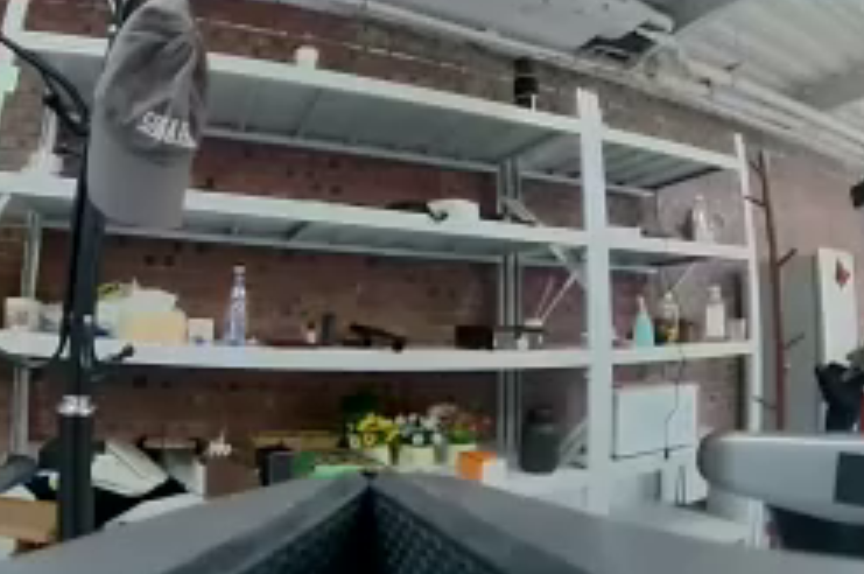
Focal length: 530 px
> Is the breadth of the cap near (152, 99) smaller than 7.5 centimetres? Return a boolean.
false
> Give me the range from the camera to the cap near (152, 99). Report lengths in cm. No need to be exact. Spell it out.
fifty-six centimetres
